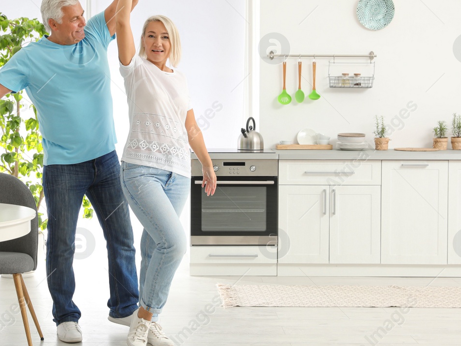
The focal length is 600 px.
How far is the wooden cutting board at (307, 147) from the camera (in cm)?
411.7
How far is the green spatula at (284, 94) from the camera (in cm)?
425.0
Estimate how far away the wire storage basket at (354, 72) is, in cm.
418.8
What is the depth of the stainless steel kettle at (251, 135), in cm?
399.4
